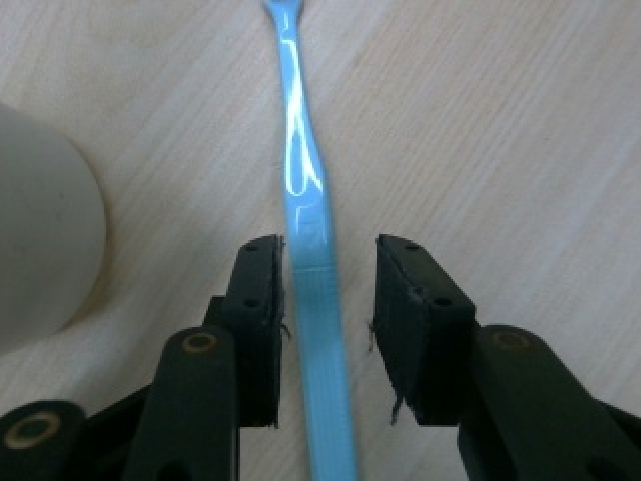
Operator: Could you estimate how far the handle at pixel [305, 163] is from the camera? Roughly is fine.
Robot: About 12 centimeters.
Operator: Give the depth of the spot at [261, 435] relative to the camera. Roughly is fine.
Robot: Estimated at 13 centimeters.
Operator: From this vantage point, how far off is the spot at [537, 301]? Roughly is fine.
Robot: 13 centimeters, roughly.
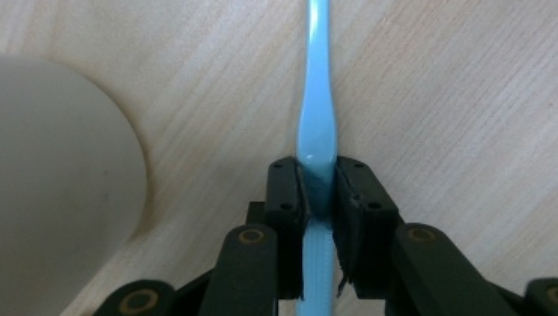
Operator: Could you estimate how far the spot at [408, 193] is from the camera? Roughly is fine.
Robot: About 11 centimeters.
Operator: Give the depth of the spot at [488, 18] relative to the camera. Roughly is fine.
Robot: Estimated at 9 centimeters.
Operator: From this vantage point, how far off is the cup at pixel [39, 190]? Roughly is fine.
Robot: 6 centimeters, roughly.
